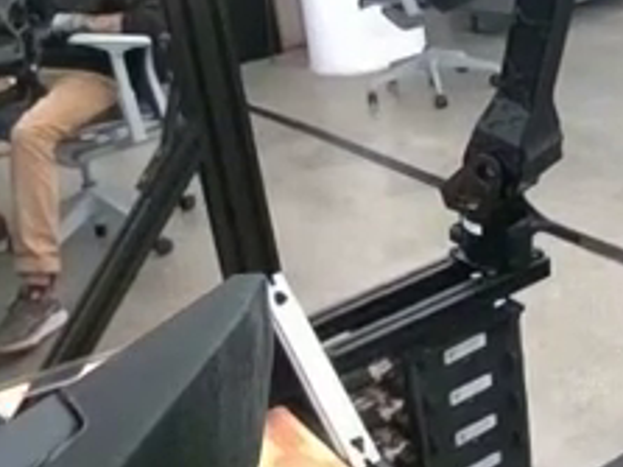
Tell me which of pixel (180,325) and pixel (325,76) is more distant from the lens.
Pixel (325,76).

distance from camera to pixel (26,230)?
2.72 m.

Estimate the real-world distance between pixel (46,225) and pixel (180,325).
2.75 m.

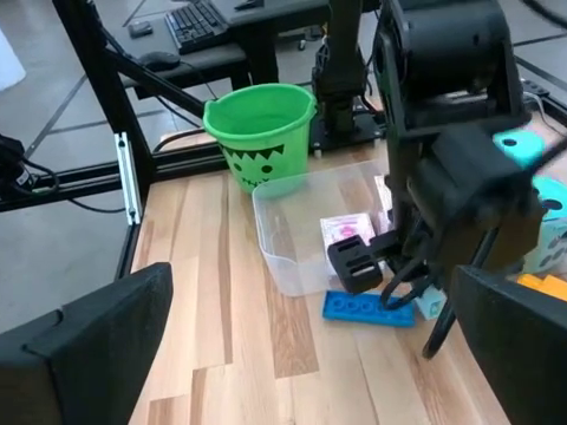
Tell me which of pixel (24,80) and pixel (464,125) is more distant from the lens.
Pixel (24,80).

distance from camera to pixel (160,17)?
1.38 m.

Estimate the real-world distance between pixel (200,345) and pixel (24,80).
4.62 m.

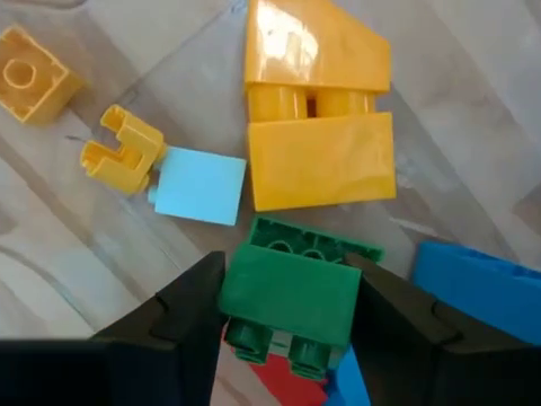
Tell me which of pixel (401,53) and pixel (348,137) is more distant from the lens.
Pixel (401,53).

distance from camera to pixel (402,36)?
0.20 m.

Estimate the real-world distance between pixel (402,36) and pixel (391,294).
0.17 m.

